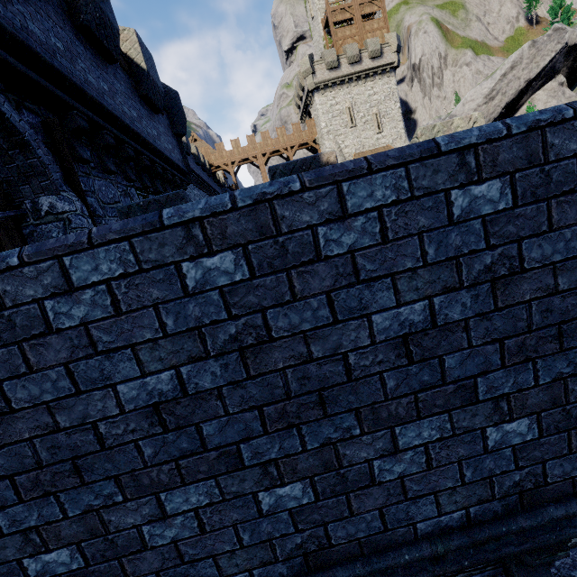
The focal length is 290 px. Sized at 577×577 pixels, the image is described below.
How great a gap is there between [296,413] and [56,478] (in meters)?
1.47

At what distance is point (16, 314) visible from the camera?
1.53m

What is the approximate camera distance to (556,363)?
1.79 meters

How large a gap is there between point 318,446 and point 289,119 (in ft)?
240

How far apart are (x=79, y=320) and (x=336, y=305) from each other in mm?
1406

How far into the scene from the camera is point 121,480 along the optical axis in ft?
5.71

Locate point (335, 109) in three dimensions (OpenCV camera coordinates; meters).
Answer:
(5.62, -21.25, 34.25)

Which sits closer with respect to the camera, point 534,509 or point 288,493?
point 288,493

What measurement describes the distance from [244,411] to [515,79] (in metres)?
48.8

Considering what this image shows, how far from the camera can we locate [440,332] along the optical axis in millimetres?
1705

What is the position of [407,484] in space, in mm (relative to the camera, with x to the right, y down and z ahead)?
(776, 1274, 1875)

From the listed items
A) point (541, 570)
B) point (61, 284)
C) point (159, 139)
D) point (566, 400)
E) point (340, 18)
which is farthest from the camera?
point (340, 18)

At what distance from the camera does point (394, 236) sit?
1.59m

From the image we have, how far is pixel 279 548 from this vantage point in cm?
190

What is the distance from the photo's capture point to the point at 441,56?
174 feet

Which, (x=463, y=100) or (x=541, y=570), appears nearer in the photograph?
(x=541, y=570)

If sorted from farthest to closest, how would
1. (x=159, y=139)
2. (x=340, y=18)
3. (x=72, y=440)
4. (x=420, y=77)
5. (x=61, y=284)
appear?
(x=420, y=77) > (x=340, y=18) > (x=159, y=139) > (x=72, y=440) > (x=61, y=284)

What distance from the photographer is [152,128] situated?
9.50m

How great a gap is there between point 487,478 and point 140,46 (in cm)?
1240

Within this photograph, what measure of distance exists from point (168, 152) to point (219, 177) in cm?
3630

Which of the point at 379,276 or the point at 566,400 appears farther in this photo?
the point at 566,400

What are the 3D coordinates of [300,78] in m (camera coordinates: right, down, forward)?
(1.48, -25.48, 35.06)

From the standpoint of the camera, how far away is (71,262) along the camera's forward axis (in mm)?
1506
